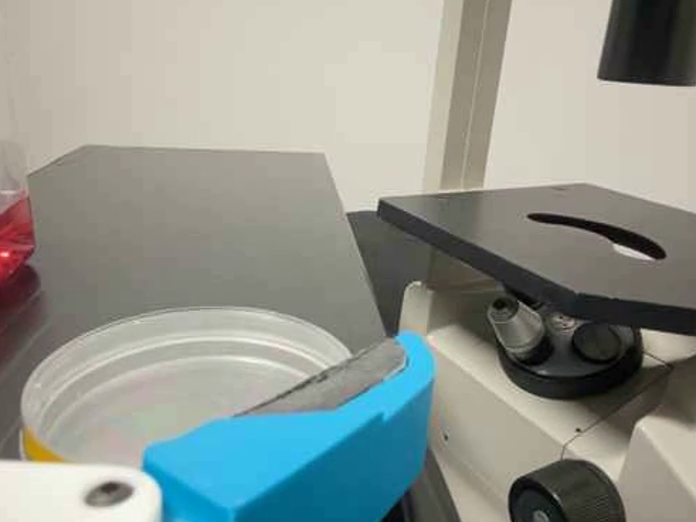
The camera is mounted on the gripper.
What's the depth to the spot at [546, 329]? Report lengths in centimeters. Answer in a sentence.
That's 33.5 cm.
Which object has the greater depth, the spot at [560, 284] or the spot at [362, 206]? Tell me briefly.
Probably the spot at [362, 206].
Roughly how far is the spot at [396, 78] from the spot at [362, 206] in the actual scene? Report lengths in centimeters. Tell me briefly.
Best guess: 19.4 cm.
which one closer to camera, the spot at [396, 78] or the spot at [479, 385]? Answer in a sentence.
The spot at [479, 385] is closer.
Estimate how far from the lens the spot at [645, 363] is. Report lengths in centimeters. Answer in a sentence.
That's 33.4 cm.
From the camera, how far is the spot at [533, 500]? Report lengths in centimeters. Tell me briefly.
28.2 cm.
